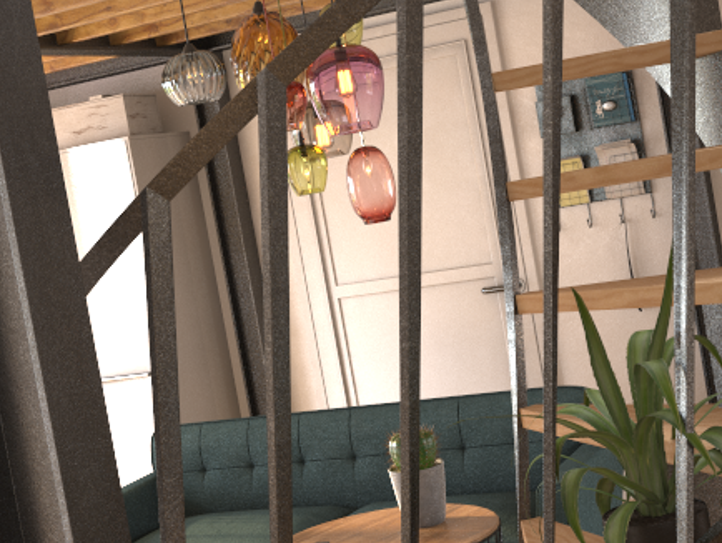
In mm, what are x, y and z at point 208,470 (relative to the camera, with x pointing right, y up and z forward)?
(-601, -783, 5804)

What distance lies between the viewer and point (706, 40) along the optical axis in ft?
9.81

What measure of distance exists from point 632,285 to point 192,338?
14.7ft

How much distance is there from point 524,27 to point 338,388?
1937mm

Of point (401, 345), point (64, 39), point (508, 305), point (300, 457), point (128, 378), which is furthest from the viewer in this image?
point (128, 378)

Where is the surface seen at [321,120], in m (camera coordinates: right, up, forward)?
(-0.11, 0.43, 4.23)

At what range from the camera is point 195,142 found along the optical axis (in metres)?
2.10

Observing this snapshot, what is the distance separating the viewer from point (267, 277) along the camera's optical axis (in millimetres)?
2086

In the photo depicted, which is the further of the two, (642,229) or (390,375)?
(390,375)

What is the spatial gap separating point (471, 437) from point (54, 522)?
11.2 feet

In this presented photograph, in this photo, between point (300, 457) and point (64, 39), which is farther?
point (64, 39)

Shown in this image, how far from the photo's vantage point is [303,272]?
714 cm

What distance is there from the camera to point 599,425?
230 centimetres

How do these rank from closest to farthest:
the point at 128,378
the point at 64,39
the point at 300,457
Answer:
the point at 300,457 < the point at 64,39 < the point at 128,378

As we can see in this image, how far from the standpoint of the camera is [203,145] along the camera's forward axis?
6.91 feet

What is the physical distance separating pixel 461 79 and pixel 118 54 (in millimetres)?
1546

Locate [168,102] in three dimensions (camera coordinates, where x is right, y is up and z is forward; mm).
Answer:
(-962, 845, 7342)

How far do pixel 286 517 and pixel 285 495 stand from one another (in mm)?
34

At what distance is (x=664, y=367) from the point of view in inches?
82.6

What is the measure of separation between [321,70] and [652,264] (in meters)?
2.76

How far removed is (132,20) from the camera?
587cm

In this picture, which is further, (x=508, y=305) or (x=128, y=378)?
(x=128, y=378)

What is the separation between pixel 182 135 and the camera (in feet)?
23.8
